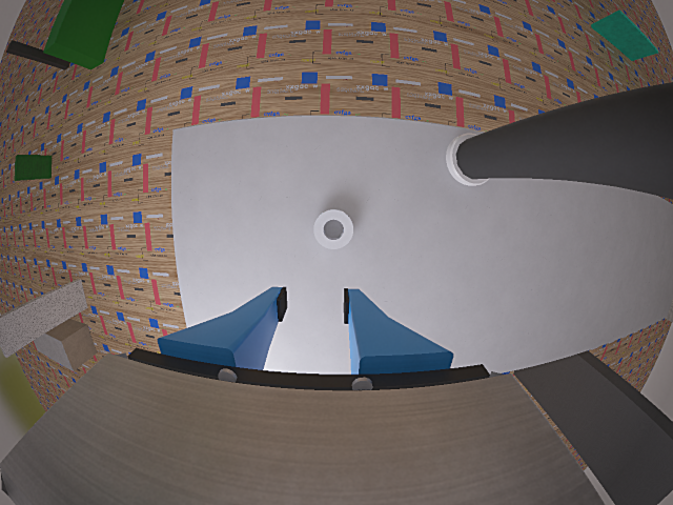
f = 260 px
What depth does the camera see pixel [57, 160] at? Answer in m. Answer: It's 0.943 metres away.
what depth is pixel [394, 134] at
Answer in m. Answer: That's 0.389 metres.
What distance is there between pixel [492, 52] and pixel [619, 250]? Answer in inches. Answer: Close to 41.3 inches.
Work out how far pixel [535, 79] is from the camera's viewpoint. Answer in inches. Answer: About 34.0 inches from the camera.
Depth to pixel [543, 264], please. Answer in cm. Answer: Close to 43.6 centimetres.
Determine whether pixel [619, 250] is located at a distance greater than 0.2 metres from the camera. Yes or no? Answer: yes
